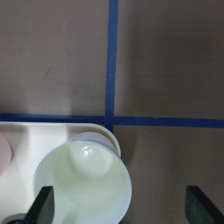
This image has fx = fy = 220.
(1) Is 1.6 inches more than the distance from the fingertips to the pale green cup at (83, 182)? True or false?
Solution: false
